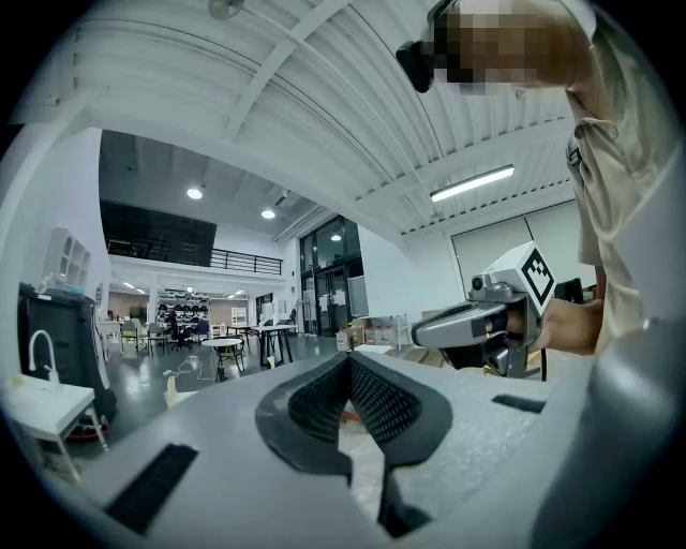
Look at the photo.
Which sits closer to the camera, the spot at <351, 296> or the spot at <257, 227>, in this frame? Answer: The spot at <351, 296>.
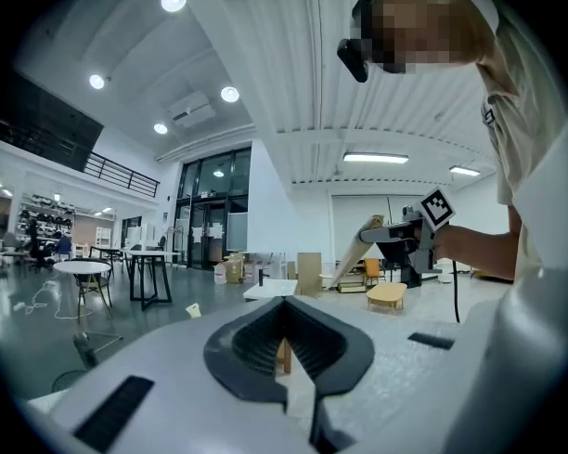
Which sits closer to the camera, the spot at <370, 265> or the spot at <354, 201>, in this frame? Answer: The spot at <370, 265>.
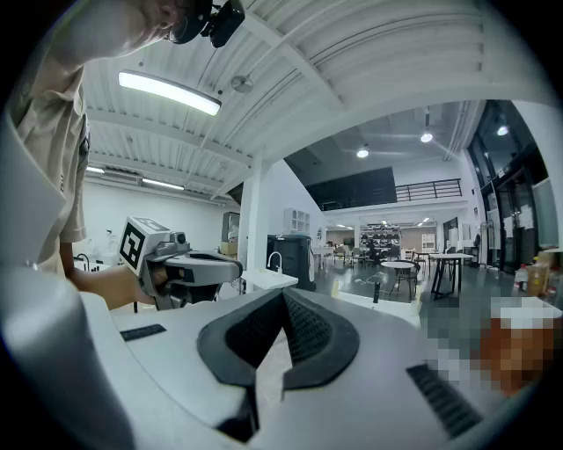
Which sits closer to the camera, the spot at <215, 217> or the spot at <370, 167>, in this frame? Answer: The spot at <215, 217>.
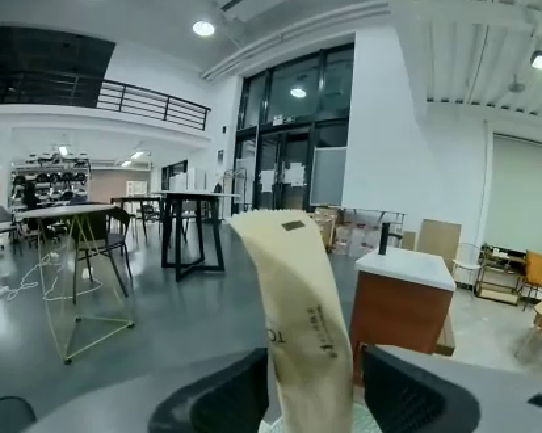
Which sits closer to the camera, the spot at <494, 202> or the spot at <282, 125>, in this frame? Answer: The spot at <494, 202>.
